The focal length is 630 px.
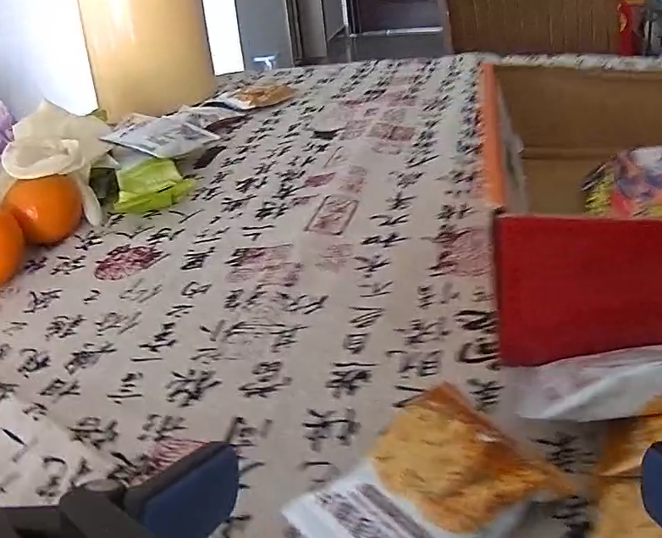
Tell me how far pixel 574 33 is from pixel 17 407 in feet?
3.96

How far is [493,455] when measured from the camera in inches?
7.15

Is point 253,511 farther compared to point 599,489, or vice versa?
point 253,511

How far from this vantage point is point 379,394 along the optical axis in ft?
0.81

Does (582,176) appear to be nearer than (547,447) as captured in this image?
No

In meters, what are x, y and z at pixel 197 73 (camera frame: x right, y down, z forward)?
(-0.150, -0.211, 0.659)

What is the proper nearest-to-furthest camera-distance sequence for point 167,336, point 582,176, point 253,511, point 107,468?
point 253,511
point 107,468
point 167,336
point 582,176

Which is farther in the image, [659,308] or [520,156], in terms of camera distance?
[520,156]

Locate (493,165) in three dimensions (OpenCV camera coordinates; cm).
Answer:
(6.5, -4.3, 25.1)

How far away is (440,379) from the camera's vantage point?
0.818ft

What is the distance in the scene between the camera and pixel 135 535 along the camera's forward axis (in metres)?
0.08

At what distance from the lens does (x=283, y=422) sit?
242 millimetres

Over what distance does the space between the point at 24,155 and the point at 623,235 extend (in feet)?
1.27

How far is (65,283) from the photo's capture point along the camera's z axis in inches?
14.47

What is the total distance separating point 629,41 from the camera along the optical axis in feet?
5.71

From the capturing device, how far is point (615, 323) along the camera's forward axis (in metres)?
0.22

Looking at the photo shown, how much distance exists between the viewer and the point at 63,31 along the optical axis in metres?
2.81

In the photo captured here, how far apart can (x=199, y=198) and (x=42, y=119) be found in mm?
157

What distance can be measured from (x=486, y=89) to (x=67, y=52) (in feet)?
10.07

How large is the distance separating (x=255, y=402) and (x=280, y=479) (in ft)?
0.15

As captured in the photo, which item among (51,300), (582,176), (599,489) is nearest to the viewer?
(599,489)

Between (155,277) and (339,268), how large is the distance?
0.11 m

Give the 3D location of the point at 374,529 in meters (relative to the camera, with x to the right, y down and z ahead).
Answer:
(0.011, 0.075, 0.173)
